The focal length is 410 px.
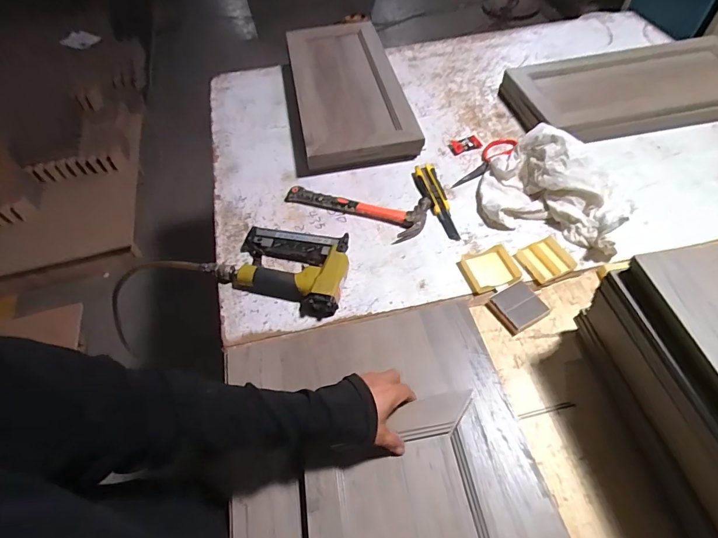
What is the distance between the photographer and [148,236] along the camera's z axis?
184.3cm

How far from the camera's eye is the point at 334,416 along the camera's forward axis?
441 mm

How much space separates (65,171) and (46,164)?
0.06 meters

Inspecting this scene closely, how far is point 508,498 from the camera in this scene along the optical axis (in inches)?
18.26

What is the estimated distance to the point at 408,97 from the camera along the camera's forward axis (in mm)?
952

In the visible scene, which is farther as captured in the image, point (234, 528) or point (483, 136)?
point (483, 136)

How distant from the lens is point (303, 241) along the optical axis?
0.69 meters

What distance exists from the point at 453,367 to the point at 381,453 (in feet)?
0.49

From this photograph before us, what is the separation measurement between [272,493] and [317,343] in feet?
0.66

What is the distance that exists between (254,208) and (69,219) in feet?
4.39

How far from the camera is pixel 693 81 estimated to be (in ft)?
2.85

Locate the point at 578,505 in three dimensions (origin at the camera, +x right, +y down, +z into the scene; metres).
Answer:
(0.256, 0.275, 0.480)

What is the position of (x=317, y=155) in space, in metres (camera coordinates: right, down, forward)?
(-0.079, -0.215, 0.781)

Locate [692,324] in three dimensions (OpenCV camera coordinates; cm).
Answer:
(32.6, 5.4, 40.3)

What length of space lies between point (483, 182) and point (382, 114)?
0.25 metres

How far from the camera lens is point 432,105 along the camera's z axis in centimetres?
94.5

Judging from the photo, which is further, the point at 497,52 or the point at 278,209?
the point at 497,52

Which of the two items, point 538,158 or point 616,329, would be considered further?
point 538,158

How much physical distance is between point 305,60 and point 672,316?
2.933 ft

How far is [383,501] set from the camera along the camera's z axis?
18.90 inches

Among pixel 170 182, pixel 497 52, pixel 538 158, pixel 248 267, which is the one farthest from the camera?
pixel 170 182

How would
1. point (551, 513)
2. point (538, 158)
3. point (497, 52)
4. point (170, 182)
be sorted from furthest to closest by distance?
point (170, 182)
point (497, 52)
point (538, 158)
point (551, 513)

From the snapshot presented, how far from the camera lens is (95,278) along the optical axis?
1559 mm
